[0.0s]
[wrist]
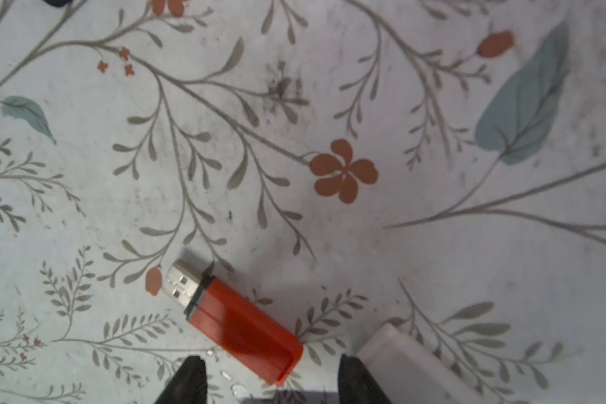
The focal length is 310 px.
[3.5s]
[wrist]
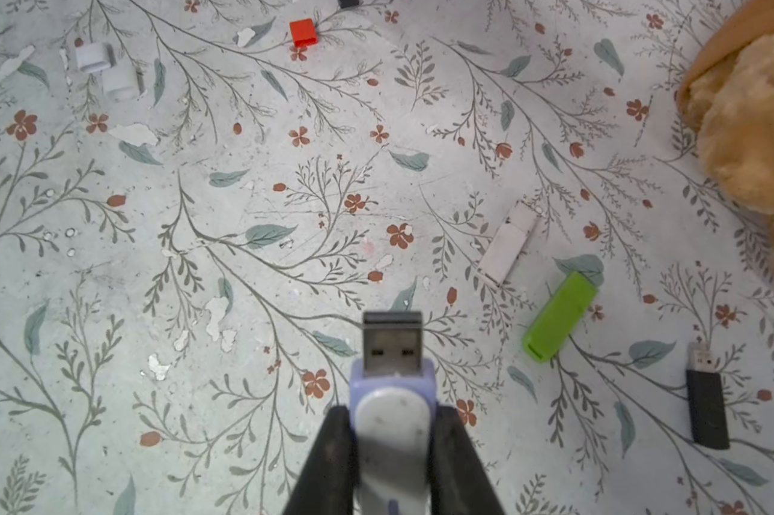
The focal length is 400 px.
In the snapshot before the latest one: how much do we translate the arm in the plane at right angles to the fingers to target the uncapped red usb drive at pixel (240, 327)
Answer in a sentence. The planar move that aligns the end effector with the uncapped red usb drive at pixel (240, 327) is 1.1 cm left and 0.6 cm up.
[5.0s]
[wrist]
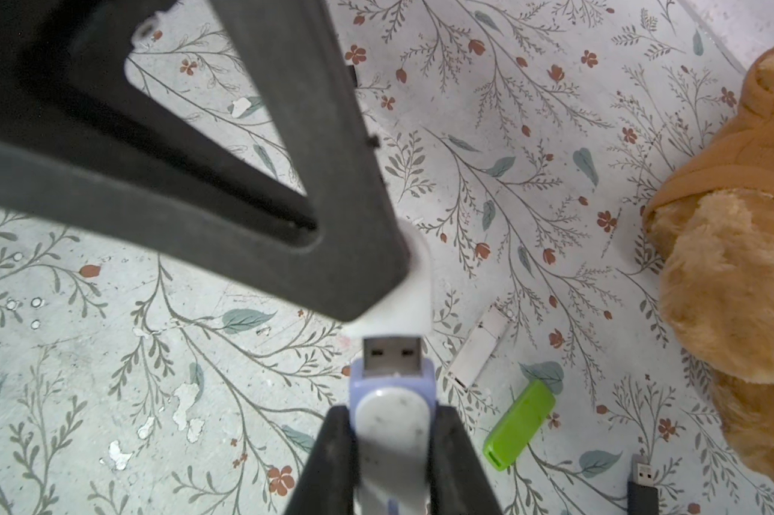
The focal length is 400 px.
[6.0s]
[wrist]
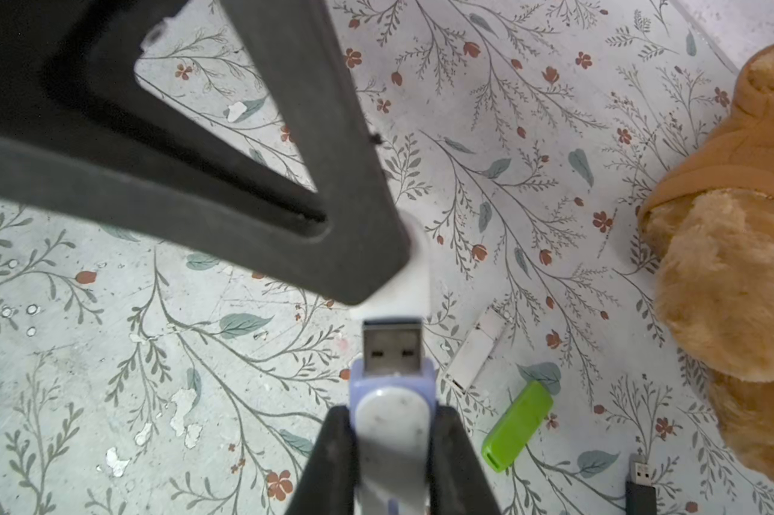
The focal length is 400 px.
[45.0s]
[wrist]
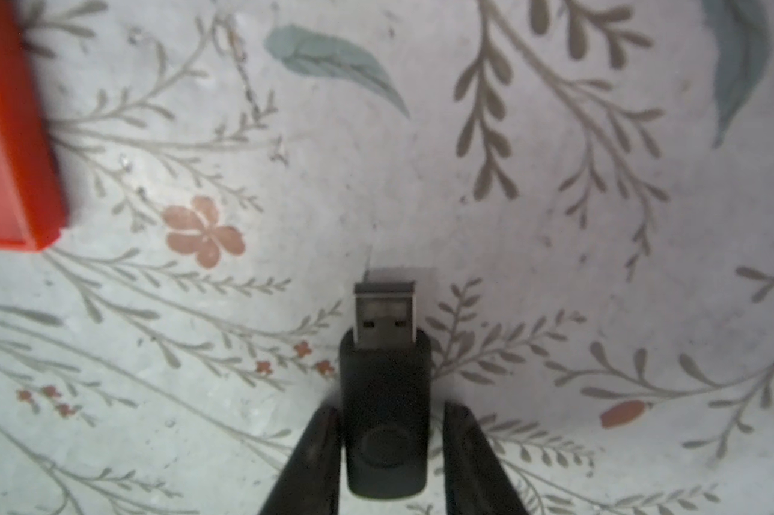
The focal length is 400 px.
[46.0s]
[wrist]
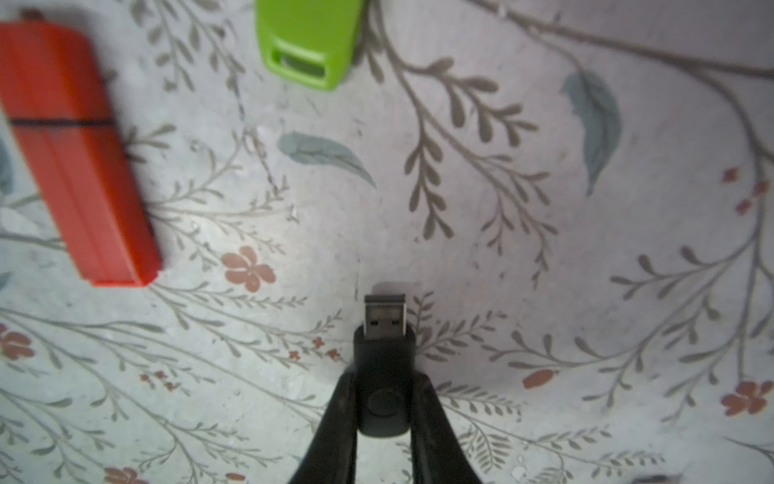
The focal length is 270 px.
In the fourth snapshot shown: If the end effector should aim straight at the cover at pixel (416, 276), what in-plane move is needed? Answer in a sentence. Getting the TCP in line with the cover at pixel (416, 276) takes 0.4 cm right and 3.9 cm up.
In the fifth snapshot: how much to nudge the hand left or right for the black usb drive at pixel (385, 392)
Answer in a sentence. The lateral offset of the black usb drive at pixel (385, 392) from the gripper fingertips is 0.2 cm left.
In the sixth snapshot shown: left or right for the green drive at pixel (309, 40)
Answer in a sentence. Relative to the gripper, the green drive at pixel (309, 40) is on the left.
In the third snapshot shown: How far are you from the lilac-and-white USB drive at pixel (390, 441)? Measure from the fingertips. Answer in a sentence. The lilac-and-white USB drive at pixel (390, 441) lies roughly 1.1 cm from the fingertips.
